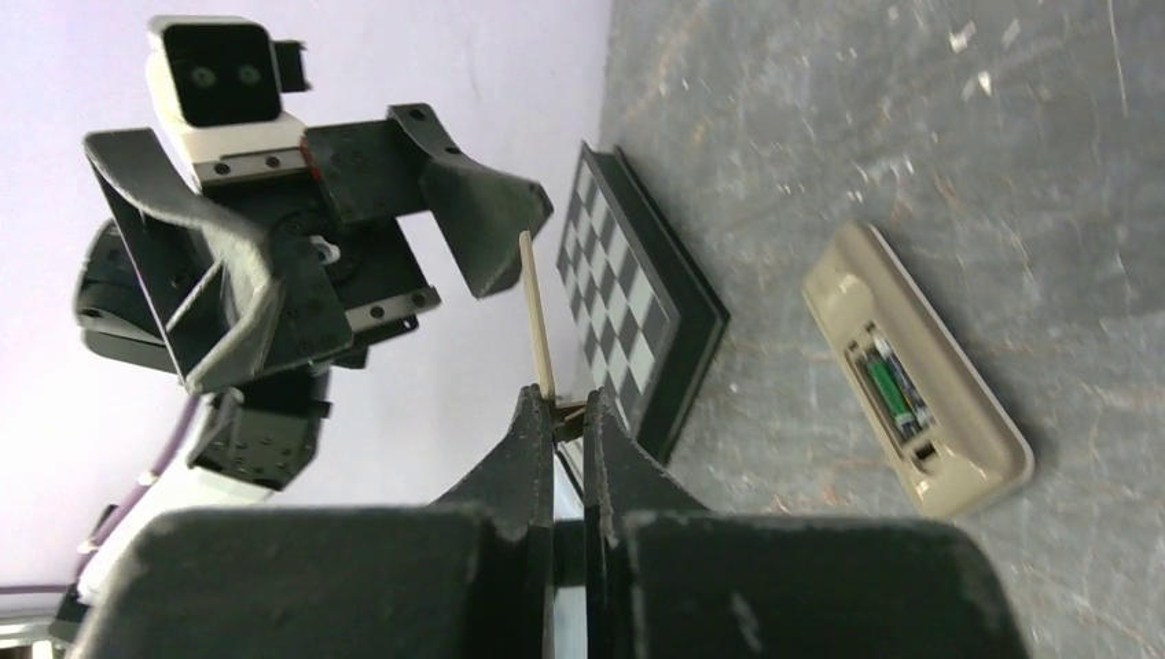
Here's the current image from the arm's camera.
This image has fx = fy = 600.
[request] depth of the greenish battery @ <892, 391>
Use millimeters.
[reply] ~243 millimeters
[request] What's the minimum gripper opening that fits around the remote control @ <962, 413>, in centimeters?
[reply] ~4.5 centimeters
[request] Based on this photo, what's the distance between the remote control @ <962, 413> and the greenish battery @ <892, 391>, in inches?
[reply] ~1.2 inches
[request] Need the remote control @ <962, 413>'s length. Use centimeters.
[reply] ~12.7 centimeters
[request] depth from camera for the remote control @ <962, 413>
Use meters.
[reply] ~0.213 meters
